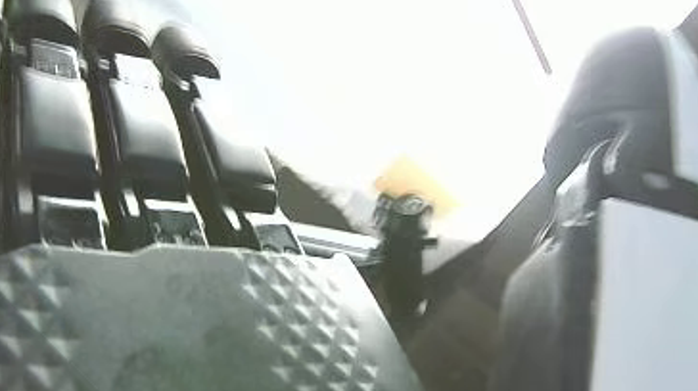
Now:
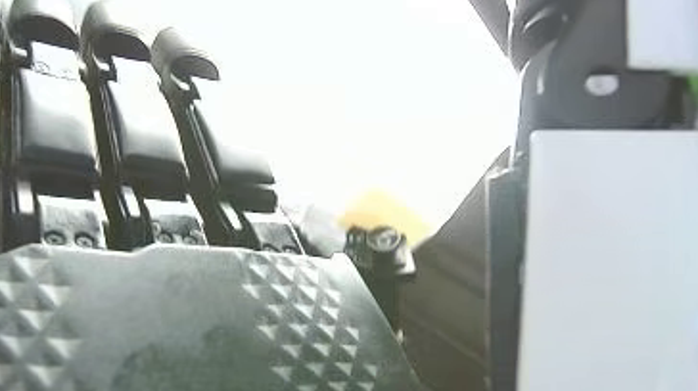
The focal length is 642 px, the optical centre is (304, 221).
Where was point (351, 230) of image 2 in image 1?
[382, 196]
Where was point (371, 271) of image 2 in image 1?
[394, 238]
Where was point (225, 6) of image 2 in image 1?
out of view
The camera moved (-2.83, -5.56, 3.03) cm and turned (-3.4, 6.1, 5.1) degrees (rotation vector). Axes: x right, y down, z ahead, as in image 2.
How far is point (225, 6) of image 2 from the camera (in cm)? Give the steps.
Match in image 1: out of view, so can't triangulate
Depth by eye ~ 51.0 cm
